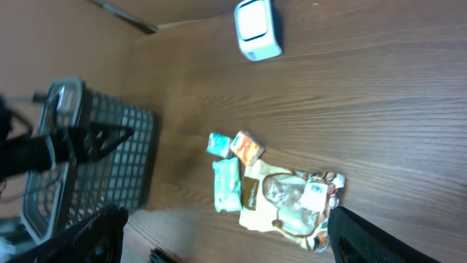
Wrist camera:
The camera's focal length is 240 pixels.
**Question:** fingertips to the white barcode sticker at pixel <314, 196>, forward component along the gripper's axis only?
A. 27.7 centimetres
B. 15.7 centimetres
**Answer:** A. 27.7 centimetres

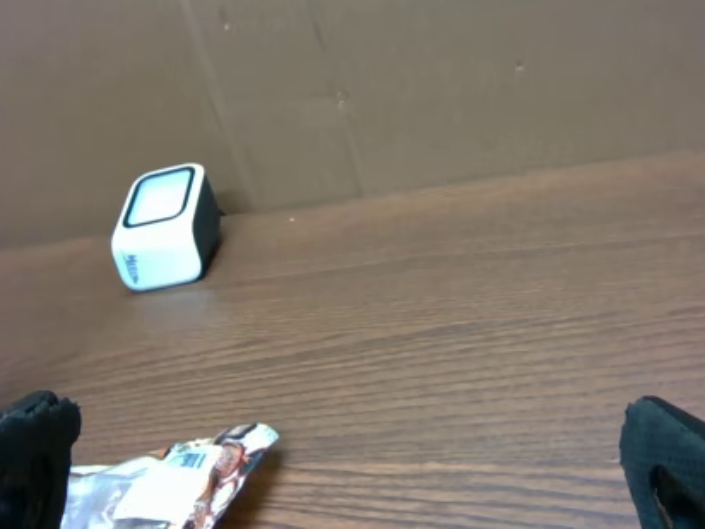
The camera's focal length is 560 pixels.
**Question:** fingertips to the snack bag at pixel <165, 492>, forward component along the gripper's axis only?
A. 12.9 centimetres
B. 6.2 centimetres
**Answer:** A. 12.9 centimetres

